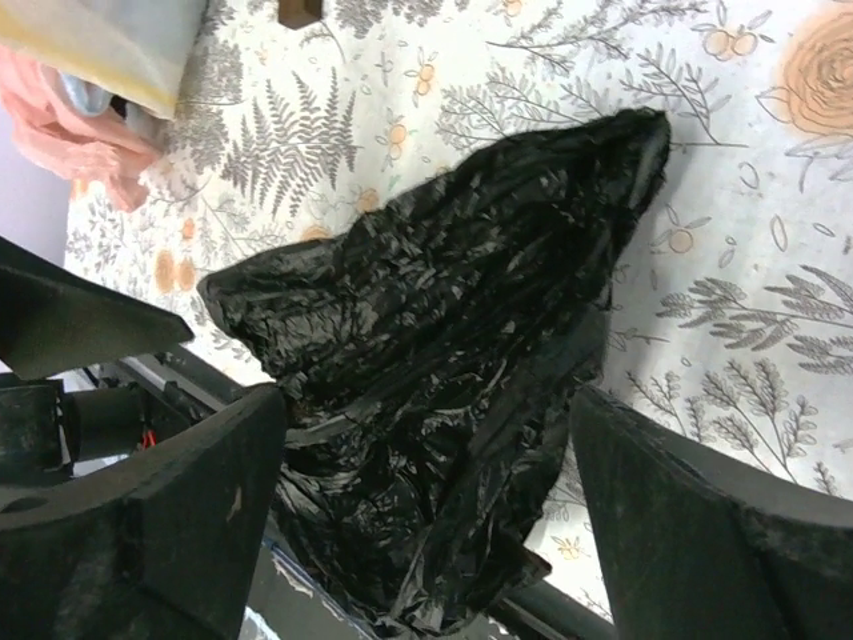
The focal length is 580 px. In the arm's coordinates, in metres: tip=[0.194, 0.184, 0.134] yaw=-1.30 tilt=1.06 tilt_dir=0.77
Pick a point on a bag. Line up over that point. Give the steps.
Bag: at (116, 43)
Where the gripper would land: (629, 367)
Offset right in the image ≈ -0.326 m
Offset up in the image ≈ 0.216 m
Image right, in the arm's axes = (cos(yaw), sin(yaw)) = (cos(-1.30), sin(-1.30)) = (0.267, -0.964)
Image up, in the arm's axes = (-sin(yaw), cos(yaw)) = (0.964, 0.267)
Move = offset right · image right + offset up · image up = -0.326 · (0.267, -0.964) + 0.216 · (0.964, 0.267) = (0.121, 0.372) m
Target = tip + move = (0.194, 0.184) + (0.121, 0.372) = (0.315, 0.556) m
Length of the move = √(0.121² + 0.372²) = 0.391 m
Lined up before moving (within 0.02 m)? 0.391 ≥ 0.02, so no
